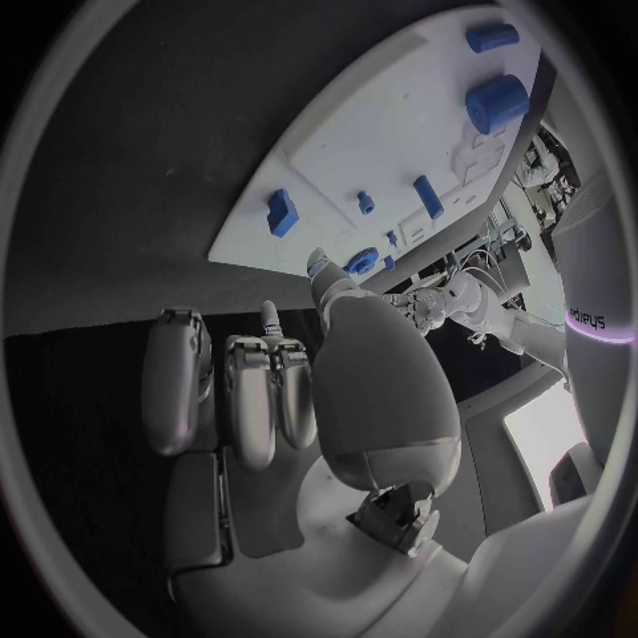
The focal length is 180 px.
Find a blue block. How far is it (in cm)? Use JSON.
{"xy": [282, 215], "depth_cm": 12.1}
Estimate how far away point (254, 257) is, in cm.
19.0
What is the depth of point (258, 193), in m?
0.12
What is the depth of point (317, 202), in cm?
15.5
